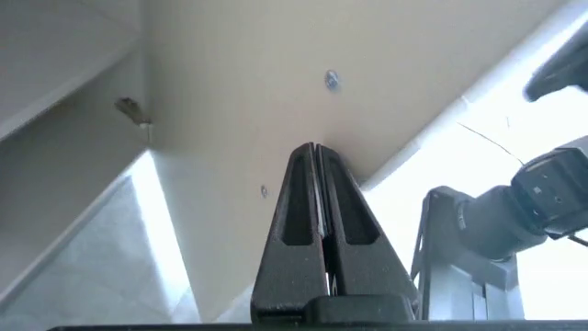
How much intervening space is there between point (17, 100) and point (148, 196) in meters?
0.413

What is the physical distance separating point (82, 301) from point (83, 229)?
5.56 inches

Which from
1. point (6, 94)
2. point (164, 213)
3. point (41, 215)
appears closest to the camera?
point (6, 94)

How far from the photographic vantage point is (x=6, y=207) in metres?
0.474

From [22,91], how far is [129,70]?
197 millimetres

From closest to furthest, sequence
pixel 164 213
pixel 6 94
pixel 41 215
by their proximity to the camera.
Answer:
pixel 6 94 → pixel 41 215 → pixel 164 213

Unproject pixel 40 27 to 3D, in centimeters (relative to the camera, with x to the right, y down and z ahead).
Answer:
(-31.5, -17.5, 36.6)

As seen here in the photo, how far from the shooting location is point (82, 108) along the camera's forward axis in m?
0.594

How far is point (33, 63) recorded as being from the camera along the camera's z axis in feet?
1.108

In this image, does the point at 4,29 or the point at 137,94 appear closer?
the point at 4,29

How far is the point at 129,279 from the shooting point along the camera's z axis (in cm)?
60.1

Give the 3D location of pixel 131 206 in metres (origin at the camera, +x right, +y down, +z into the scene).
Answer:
(-0.367, 0.086, 0.669)

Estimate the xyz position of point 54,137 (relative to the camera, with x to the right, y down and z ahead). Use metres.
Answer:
(-0.450, -0.057, 0.553)

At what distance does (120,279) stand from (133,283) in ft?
0.084

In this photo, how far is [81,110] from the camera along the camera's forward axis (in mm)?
596

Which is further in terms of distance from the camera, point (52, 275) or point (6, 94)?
point (52, 275)

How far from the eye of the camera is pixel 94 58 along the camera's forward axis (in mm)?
371

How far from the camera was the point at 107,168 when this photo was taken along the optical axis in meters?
0.568

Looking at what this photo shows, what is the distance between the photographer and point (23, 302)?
519mm

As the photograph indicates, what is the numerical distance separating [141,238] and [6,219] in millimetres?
231

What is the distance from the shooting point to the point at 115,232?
2.072ft

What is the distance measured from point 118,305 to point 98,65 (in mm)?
454

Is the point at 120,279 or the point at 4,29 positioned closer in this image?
the point at 4,29
